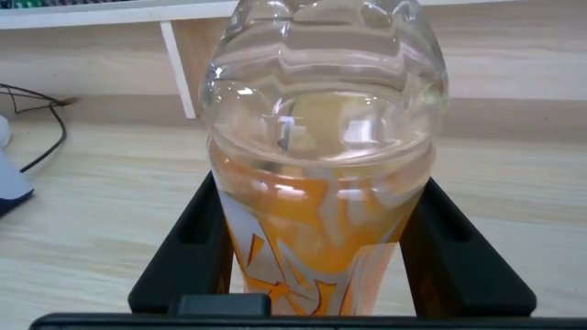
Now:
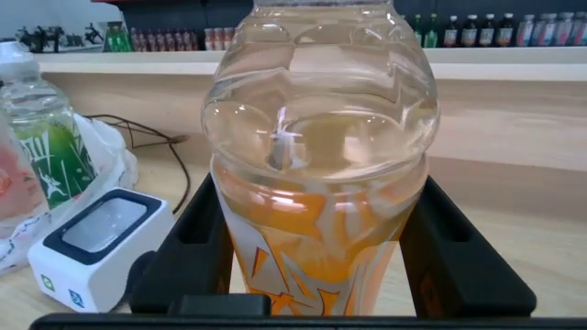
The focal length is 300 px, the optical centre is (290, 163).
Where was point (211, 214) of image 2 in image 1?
on the gripper
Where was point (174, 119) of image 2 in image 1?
[62, 81]
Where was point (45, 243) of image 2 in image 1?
out of view
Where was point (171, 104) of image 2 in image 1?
[54, 66]
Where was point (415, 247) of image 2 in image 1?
on the gripper
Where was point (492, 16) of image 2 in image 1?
out of view
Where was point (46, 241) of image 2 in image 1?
out of view
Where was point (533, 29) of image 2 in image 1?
out of view
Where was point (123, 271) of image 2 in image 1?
out of view
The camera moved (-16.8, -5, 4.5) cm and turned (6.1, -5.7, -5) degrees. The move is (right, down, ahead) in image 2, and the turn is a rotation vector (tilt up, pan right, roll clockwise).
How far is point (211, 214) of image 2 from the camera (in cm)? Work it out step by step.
Same point in image 1: it moves with the camera, so can't triangulate
Depth ≈ 9.1 cm
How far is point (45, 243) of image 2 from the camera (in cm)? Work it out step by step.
Same point in image 1: out of view, so can't triangulate
Depth ≈ 30.8 cm
